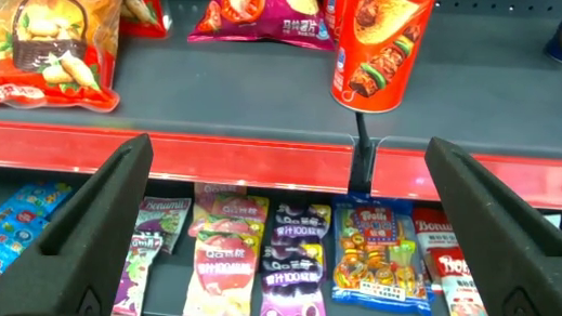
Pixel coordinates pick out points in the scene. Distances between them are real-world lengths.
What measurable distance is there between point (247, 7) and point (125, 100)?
166 millimetres

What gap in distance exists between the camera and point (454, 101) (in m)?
0.34

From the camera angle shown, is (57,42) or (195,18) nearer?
(57,42)

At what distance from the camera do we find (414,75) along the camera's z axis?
38.0 cm

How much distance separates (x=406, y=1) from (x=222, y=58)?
20.1 centimetres

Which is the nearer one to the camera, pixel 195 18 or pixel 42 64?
pixel 42 64

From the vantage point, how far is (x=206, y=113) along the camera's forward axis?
31.2 cm

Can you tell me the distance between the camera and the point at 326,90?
0.35 m

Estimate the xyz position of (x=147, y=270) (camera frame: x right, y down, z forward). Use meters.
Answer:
(-0.233, 0.197, 0.609)

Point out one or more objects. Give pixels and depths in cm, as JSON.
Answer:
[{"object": "upright red can", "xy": [379, 28], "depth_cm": 27.7}]

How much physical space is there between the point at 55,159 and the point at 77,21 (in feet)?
0.41

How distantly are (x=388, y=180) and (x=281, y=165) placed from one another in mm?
88

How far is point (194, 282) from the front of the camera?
61.4 centimetres

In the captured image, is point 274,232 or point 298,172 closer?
point 298,172

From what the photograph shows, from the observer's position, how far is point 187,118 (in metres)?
0.31

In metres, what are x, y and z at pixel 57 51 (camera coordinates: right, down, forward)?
(-0.195, -0.093, 0.304)

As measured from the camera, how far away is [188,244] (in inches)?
26.65

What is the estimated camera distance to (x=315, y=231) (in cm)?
69.7
